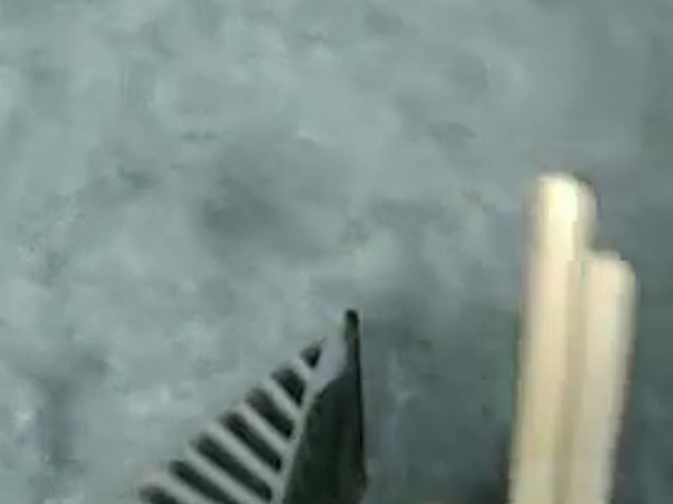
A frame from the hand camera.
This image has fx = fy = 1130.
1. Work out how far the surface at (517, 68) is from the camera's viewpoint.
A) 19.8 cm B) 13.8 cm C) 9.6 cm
B) 13.8 cm
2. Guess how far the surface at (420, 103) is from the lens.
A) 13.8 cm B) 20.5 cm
A) 13.8 cm
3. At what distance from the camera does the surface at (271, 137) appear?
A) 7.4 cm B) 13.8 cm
B) 13.8 cm
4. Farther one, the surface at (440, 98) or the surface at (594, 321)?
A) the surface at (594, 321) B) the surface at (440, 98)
B) the surface at (440, 98)
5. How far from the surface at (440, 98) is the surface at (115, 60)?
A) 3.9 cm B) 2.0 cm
A) 3.9 cm
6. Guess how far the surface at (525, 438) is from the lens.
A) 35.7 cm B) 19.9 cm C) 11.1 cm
C) 11.1 cm
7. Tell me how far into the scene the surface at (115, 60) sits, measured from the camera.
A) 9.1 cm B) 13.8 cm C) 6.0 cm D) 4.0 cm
B) 13.8 cm
